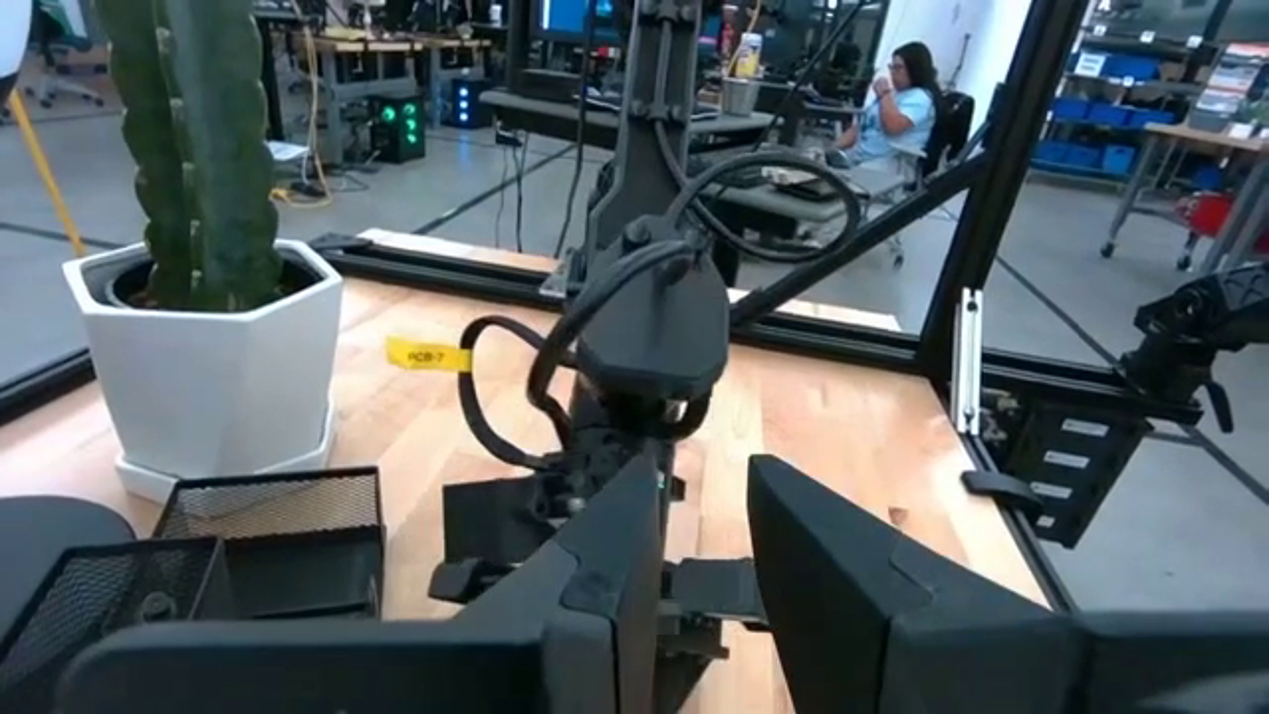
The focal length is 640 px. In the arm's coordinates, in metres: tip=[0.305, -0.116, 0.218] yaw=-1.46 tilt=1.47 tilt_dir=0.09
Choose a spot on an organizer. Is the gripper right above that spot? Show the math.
Organizer: pixel (298, 522)
Going straight down, the gripper lands: below the picture
Error right in the picture ≈ -0.176 m
Error up in the picture ≈ 0.202 m
Picture right, in the arm's axes = (cos(yaw), sin(yaw)) = (cos(-1.46), sin(-1.46)) = (0.111, -0.994)
Picture up, in the arm's axes = (-sin(yaw), cos(yaw)) = (0.994, 0.111)
Move = error right × picture right + error up × picture up = -0.176 × (0.111, -0.994) + 0.202 × (0.994, 0.111) = (0.181, 0.197) m
New position = tip + move = (0.305, -0.116) + (0.181, 0.197) = (0.486, 0.081) m
Distance to move = √(0.181² + 0.197²) = 0.268 m
Lined up (within 0.02 m)? 0.268 ≥ 0.02, so no
